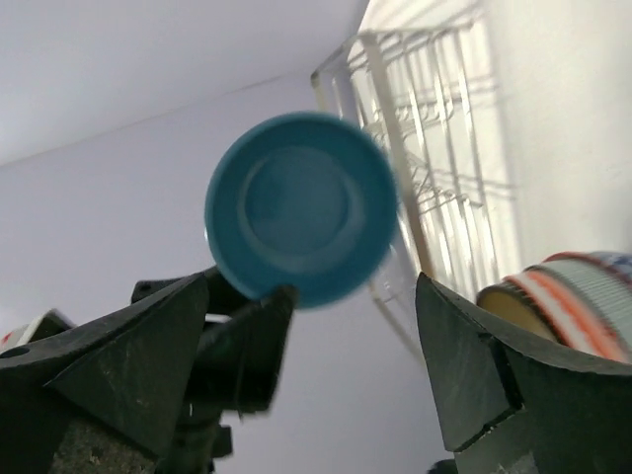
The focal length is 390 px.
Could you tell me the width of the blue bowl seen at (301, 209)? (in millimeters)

About 116 millimeters.

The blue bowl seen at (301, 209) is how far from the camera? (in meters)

Close to 0.253 meters.

